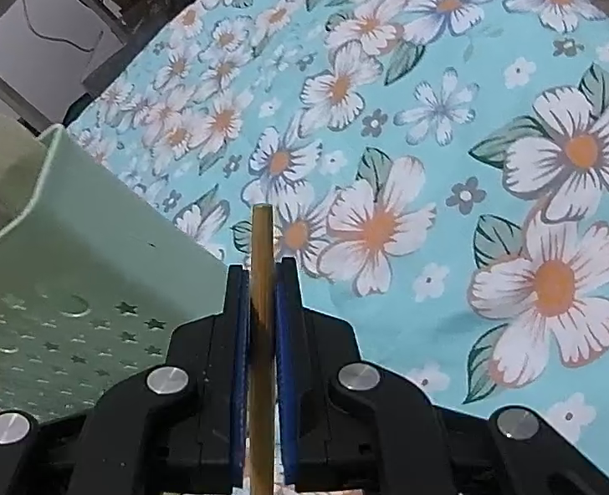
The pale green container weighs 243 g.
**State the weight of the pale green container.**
243 g

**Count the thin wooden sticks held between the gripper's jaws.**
There is one wooden stick between the jaws.

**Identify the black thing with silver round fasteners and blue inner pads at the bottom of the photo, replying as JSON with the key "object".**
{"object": "gripper"}

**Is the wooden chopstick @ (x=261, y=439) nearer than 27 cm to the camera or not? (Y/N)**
Y.

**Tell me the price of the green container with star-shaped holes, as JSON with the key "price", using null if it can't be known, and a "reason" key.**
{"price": null, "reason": "The photo can't show what the container cost."}

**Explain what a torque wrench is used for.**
A torque wrench is used to tighten bolts or nuts to a specific torque.

